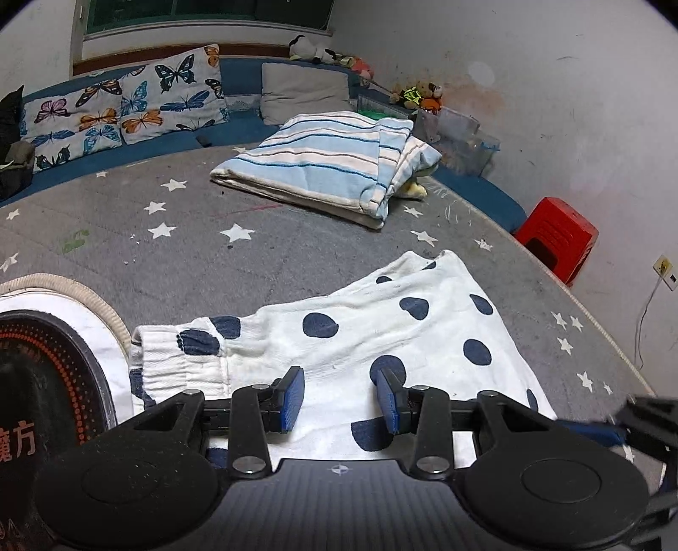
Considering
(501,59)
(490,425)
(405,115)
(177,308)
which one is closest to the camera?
(490,425)

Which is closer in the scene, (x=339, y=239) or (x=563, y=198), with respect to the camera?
(x=339, y=239)

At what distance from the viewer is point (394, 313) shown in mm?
194

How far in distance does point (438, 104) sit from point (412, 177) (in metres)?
1.668

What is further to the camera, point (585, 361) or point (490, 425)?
point (585, 361)

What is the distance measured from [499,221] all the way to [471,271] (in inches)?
42.73

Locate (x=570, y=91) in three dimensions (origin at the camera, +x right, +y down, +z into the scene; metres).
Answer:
(1.105, -0.999, 0.971)

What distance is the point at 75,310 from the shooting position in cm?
17.1

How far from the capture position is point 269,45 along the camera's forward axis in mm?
1631

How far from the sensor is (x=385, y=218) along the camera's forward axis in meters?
0.317

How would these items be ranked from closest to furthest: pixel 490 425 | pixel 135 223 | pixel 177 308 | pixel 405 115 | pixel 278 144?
1. pixel 490 425
2. pixel 177 308
3. pixel 135 223
4. pixel 278 144
5. pixel 405 115

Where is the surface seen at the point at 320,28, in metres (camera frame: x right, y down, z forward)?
(-0.192, -2.370, 2.016)

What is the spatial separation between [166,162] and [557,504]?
0.458m

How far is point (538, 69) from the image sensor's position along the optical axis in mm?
1046

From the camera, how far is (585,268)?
1.226 metres

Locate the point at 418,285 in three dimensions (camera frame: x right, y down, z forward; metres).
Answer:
(0.053, -0.008, 0.214)

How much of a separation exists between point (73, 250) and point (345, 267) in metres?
0.251

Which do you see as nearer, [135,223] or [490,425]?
[490,425]

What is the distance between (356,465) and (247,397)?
0.046m

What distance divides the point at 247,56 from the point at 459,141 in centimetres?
145.4

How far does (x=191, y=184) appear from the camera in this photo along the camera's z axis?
311 mm

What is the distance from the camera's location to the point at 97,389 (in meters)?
0.143

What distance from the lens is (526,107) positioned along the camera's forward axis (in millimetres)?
1206
